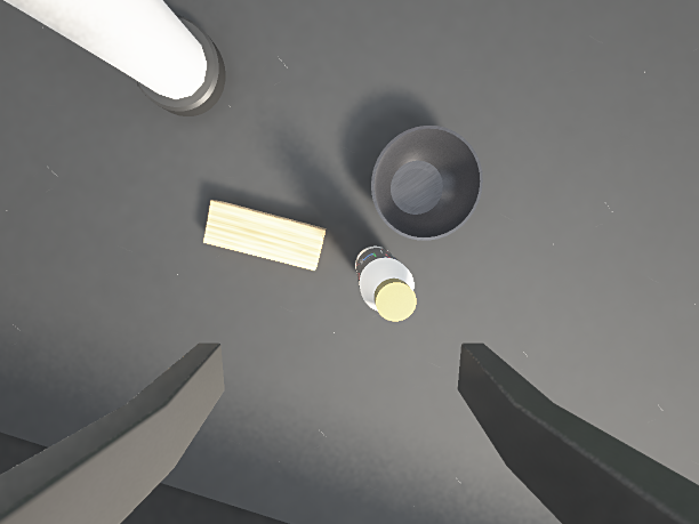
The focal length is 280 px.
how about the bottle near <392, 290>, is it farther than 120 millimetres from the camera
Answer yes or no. Yes
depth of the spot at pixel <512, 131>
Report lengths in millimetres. 317
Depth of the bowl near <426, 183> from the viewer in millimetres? 321
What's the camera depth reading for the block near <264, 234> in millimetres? 306
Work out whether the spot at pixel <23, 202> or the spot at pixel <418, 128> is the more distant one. spot at pixel <23, 202>
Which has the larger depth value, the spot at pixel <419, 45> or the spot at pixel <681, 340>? spot at pixel <681, 340>
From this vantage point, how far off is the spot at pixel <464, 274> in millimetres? 347
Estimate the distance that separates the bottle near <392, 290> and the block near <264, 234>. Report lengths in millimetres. 169
